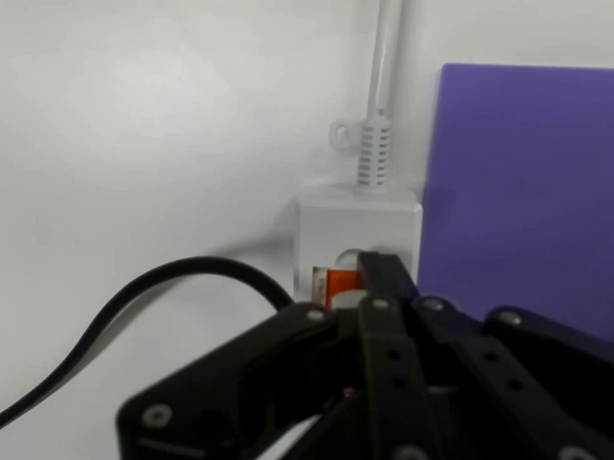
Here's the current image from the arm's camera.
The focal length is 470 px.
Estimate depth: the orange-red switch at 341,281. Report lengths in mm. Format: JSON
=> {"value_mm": 179}
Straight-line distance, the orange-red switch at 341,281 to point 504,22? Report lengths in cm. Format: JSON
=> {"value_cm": 12.7}
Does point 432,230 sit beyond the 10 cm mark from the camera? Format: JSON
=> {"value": true}
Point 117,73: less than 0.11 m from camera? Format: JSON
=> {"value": false}
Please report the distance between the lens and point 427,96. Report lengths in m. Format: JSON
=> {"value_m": 0.205}
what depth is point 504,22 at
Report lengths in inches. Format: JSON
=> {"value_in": 7.7}
